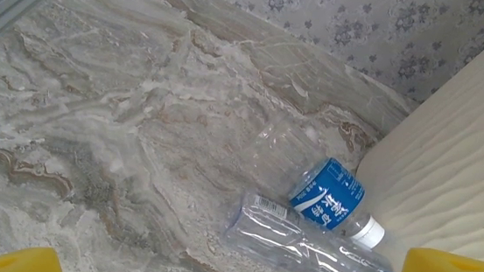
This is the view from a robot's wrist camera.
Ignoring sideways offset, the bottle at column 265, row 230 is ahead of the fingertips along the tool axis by 16 centimetres.
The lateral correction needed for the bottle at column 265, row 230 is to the right.
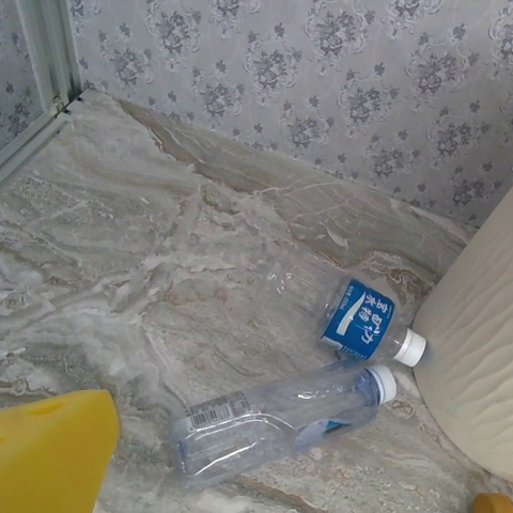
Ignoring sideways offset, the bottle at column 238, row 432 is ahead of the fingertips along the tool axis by 14 centimetres.
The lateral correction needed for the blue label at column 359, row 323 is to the right.
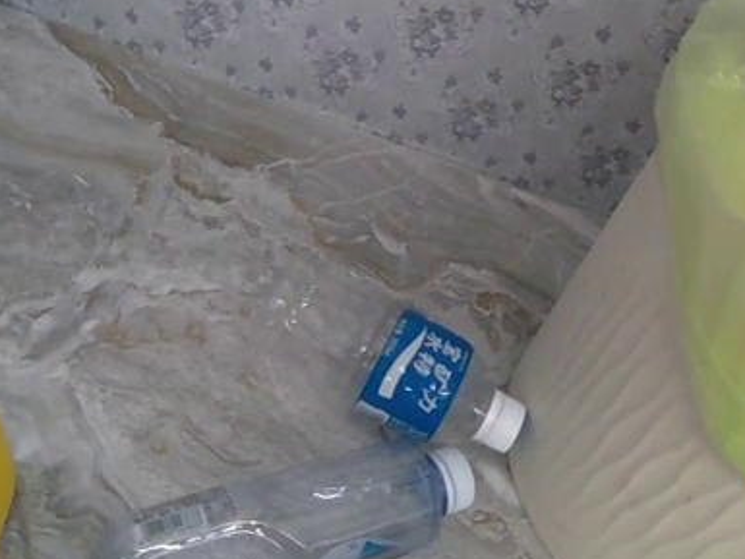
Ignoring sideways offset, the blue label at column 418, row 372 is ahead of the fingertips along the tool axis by 25 centimetres.
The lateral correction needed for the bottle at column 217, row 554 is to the left.
